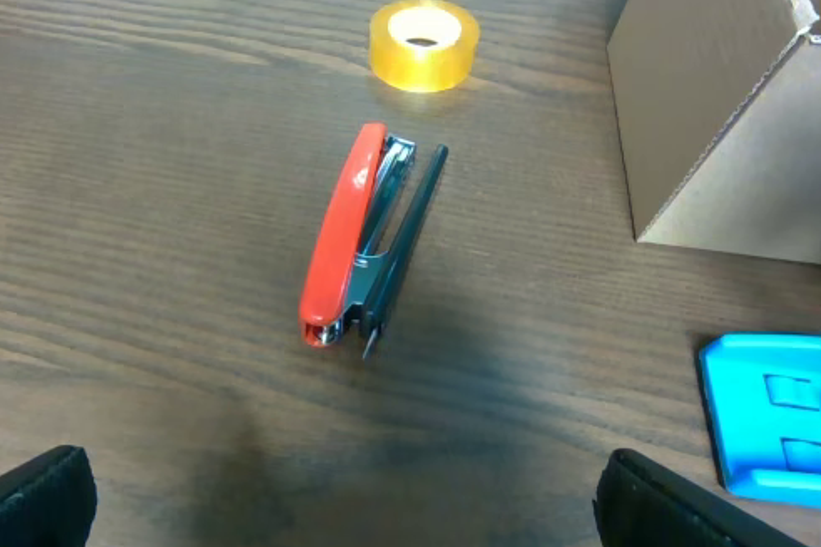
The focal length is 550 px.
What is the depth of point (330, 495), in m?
0.176
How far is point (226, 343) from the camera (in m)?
0.204
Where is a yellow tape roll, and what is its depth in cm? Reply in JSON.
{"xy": [425, 30], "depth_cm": 28.2}
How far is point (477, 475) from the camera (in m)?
0.180
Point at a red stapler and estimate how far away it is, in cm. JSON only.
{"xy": [355, 278], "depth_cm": 19.7}
